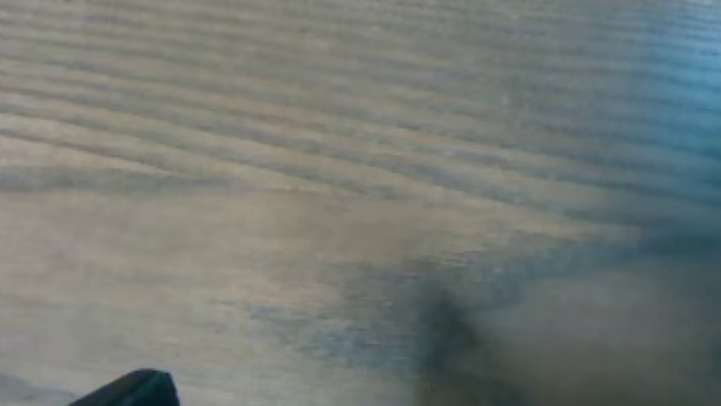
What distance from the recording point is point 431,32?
0.227m

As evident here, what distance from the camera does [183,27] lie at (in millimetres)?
250

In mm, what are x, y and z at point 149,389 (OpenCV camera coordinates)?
(-26, 23, 99)

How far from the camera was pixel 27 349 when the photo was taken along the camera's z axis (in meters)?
0.220

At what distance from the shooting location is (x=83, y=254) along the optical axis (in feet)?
0.744

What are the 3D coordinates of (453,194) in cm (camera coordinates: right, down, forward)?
(2.7, -0.3, 20.4)

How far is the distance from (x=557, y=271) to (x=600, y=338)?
0.021 meters

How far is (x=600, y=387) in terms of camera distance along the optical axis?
6.91 inches

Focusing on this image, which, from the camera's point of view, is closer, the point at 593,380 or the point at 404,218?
the point at 593,380

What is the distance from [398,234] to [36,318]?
4.05 inches

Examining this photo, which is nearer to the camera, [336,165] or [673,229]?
[673,229]

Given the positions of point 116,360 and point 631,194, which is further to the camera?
point 116,360

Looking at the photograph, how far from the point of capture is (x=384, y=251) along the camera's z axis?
0.668 feet

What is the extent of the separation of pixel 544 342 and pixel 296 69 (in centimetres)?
11.5

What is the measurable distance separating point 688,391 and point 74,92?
0.206m

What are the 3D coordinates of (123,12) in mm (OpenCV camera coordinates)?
(-78, -65, 258)

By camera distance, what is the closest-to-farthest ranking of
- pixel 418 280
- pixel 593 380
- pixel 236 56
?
pixel 593 380
pixel 418 280
pixel 236 56

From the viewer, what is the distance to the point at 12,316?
8.85 inches

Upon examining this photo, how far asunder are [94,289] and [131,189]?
3.0 centimetres

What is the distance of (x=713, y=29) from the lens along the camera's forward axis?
20.3 cm

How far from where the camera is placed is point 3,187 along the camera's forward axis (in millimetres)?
242

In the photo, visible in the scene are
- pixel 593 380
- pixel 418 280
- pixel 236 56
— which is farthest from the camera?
pixel 236 56

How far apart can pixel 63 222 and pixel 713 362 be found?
0.187 metres
